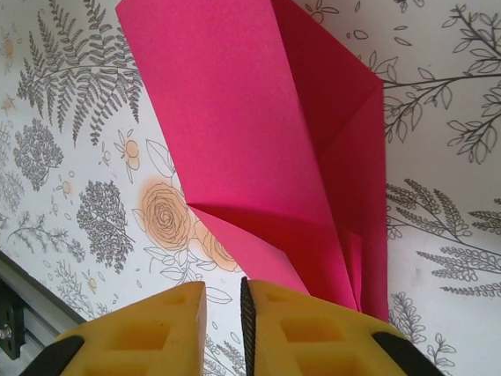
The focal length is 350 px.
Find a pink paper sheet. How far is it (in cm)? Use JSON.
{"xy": [228, 103], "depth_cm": 12.3}
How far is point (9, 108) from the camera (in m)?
0.282
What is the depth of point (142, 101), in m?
0.189
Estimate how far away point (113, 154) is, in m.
0.211
